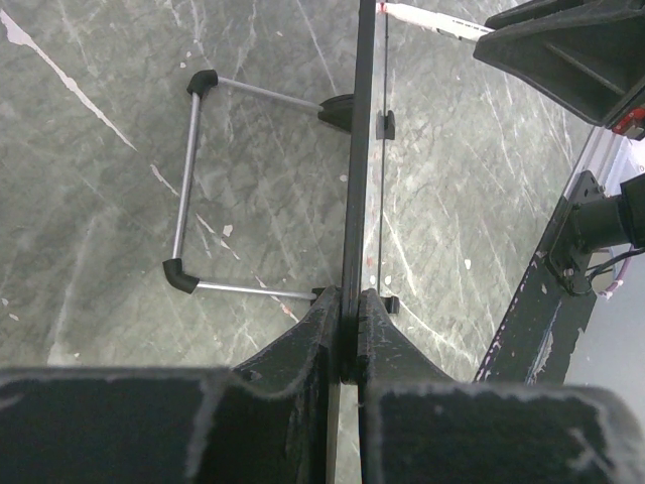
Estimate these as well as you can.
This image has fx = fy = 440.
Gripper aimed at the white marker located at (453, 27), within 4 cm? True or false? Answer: False
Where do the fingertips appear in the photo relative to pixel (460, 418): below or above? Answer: In the photo, the fingertips are above pixel (460, 418).
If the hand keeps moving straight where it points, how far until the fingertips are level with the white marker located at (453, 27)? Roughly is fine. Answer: The white marker located at (453, 27) is 16 cm ahead.
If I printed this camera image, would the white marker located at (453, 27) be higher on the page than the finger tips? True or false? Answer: True.
